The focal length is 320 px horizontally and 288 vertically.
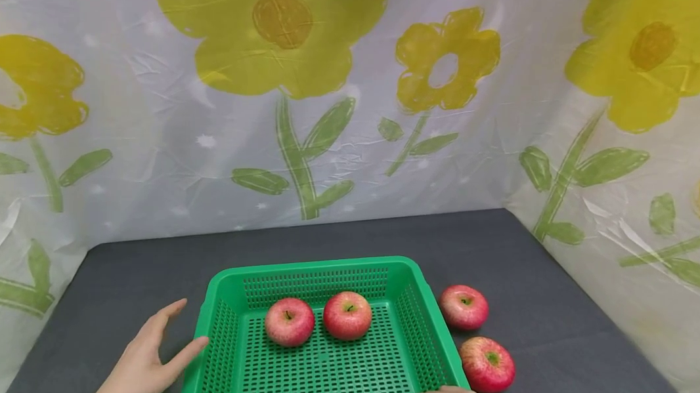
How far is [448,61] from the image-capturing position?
511mm

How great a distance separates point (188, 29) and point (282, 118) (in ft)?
0.580

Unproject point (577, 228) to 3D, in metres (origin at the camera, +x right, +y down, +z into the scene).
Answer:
(0.441, 0.070, 0.632)

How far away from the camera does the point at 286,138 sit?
1.758 ft

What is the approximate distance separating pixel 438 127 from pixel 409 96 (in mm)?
112

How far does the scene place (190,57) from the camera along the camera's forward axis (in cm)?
39.4

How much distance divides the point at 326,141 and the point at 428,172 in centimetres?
25.2

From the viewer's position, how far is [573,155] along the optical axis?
62.3 centimetres

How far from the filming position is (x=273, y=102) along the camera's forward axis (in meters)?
0.470

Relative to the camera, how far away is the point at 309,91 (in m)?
0.477

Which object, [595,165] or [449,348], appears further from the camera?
[595,165]

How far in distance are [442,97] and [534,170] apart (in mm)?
325

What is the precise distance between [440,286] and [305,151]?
403 mm

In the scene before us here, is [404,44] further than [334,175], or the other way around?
[334,175]

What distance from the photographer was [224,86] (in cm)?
44.4

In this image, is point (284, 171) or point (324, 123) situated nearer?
point (324, 123)

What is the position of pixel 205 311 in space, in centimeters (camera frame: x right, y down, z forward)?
(-21.0, 18.6, 45.2)

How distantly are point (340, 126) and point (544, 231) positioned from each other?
53.5 centimetres

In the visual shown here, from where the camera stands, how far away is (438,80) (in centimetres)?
53.3

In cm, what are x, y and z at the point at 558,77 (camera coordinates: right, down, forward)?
(37.7, -24.0, 58.6)

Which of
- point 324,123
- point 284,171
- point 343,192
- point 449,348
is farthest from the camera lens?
point 343,192

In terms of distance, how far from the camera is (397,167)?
65.8cm

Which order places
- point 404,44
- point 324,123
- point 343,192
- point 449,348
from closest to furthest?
point 449,348, point 404,44, point 324,123, point 343,192
